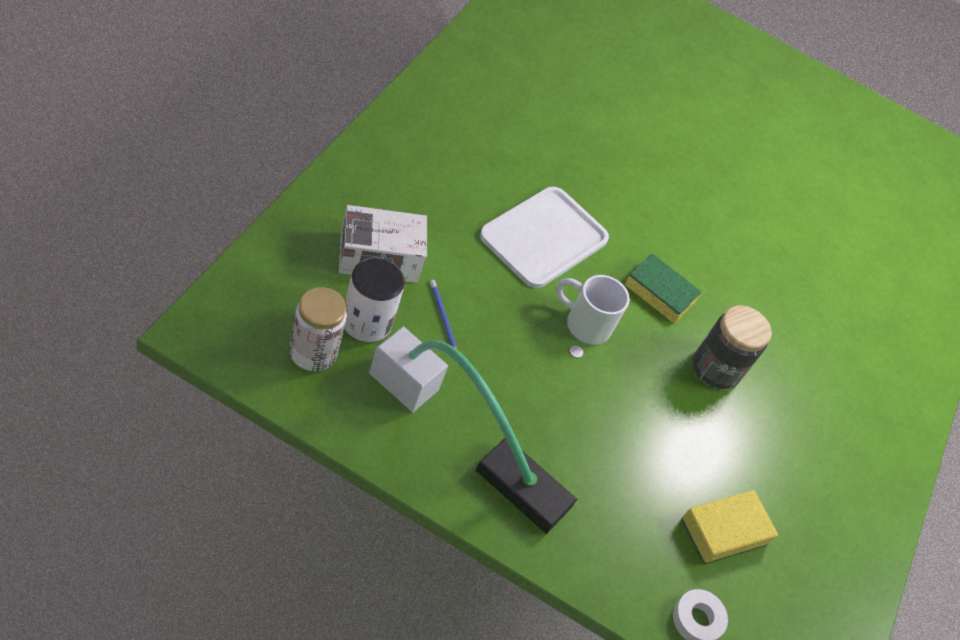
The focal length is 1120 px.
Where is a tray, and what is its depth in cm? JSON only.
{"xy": [544, 236], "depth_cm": 180.2}
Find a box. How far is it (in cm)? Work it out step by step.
Pixel: (383, 239)
Endpoints: (341, 238), (425, 249)
Size in the image = √((425 − 341)² + (249 − 238)²) = 85 px
Physical size ≈ 12.4 cm
Distance from the camera = focal length × physical size ÷ size in the image = 1120 × 12.4 ÷ 85 = 163.4 cm
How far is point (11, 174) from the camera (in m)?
2.470
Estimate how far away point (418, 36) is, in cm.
305.8
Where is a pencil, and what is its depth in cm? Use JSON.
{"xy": [443, 313], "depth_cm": 165.9}
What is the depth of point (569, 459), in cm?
157.2
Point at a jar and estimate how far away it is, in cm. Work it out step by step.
Pixel: (731, 347)
Endpoints: (705, 382), (758, 312)
Size in the image = √((758 − 705)² + (382 − 312)²) = 88 px
Physical size ≈ 13.2 cm
Distance from the camera = focal length × physical size ÷ size in the image = 1120 × 13.2 ÷ 88 = 168.0 cm
